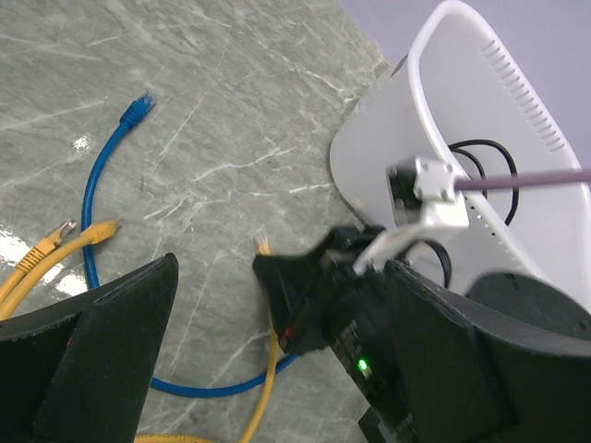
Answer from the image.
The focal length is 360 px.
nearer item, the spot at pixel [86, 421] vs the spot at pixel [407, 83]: The spot at pixel [86, 421]
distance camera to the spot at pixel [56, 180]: 255 millimeters
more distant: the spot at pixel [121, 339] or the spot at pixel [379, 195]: The spot at pixel [379, 195]
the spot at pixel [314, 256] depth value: 244 millimeters
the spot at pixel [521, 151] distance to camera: 518 millimeters
